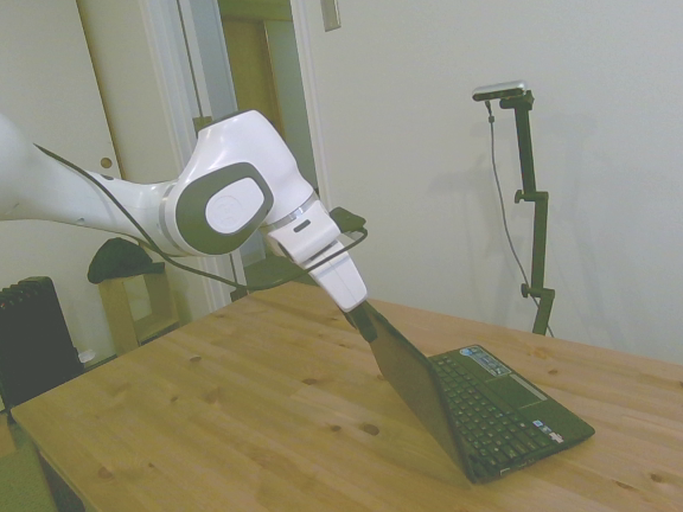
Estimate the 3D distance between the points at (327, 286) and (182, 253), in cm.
17.1
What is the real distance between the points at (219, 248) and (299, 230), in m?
0.096
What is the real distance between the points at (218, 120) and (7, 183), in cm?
21.0
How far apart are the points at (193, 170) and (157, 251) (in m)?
0.145
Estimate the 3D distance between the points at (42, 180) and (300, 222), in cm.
26.3
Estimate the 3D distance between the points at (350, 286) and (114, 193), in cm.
28.9
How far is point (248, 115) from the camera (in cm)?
52.7
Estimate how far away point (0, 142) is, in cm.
37.4
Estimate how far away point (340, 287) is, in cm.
53.4
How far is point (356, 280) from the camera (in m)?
0.539
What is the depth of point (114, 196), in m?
0.530
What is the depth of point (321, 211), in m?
0.562
